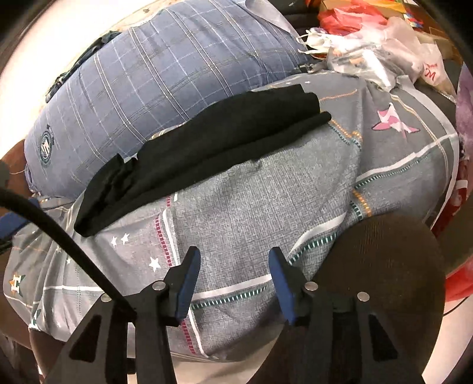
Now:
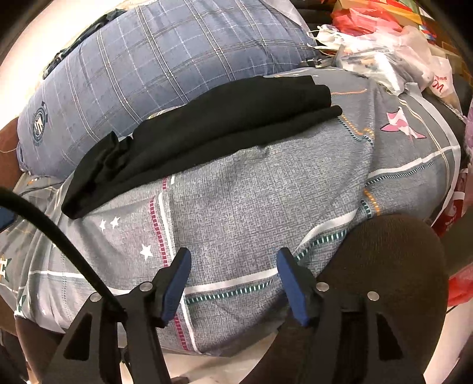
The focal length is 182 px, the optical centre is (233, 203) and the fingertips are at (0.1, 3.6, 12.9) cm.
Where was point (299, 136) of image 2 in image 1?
[290, 147]
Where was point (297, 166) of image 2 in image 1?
[289, 176]
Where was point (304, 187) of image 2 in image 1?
[295, 195]
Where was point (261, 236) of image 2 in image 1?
[257, 244]
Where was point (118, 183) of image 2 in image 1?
[126, 202]
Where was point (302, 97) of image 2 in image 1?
[292, 107]
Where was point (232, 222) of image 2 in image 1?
[230, 233]
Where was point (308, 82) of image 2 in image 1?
[297, 91]
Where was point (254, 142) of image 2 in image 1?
[248, 157]
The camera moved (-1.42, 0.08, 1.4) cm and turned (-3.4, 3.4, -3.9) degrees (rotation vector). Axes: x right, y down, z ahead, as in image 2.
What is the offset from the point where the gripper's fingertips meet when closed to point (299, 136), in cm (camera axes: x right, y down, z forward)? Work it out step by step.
Match in image 1: (290, 147)
Lens distortion: too large to triangulate
Depth ≈ 18.6 cm
Right of the camera ≈ 7.4 cm
Down from the camera ≈ -7.6 cm
Offset = (right, down, depth) − fingertips = (7.4, -7.6, 18.6) − (0.1, 3.6, 12.9) = (7.3, -11.2, 5.7) cm
Would closing now pinch that exact spot? no
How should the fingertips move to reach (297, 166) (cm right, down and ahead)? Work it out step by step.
Match in image 1: (289, 176)
Lens distortion: too large to triangulate
Depth ≈ 17.2 cm
Right of the camera ≈ 6.5 cm
Down from the camera ≈ -3.7 cm
Offset = (right, down, depth) − fingertips = (6.5, -3.7, 17.2) − (0.1, 3.6, 12.9) = (6.4, -7.3, 4.3) cm
Would closing now pinch that exact spot? no
